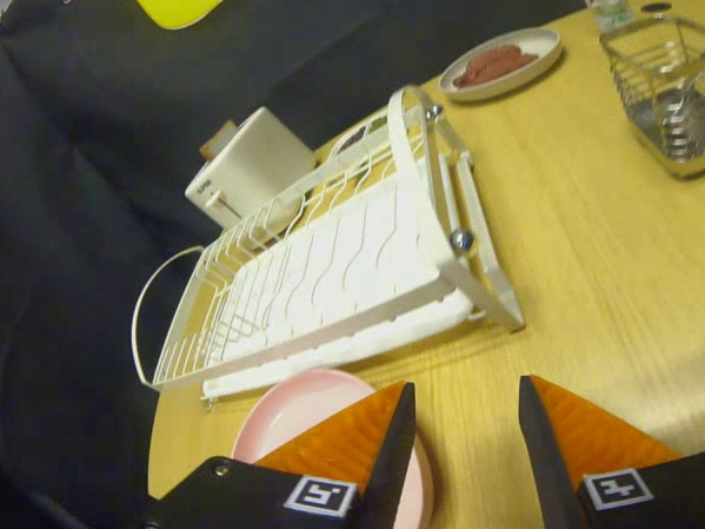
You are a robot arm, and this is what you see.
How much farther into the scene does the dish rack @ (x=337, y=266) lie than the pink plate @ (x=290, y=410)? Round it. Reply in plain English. The dish rack @ (x=337, y=266) sits 4 inches further back.
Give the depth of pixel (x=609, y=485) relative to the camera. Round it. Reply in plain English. It's roughly 2 inches from the lens.
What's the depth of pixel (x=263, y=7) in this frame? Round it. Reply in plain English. Somewhere near 24 inches.
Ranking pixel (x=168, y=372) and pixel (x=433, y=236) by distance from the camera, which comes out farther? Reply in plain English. Pixel (x=168, y=372) is further.
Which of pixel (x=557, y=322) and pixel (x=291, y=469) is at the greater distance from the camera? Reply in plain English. Pixel (x=557, y=322) is further away.
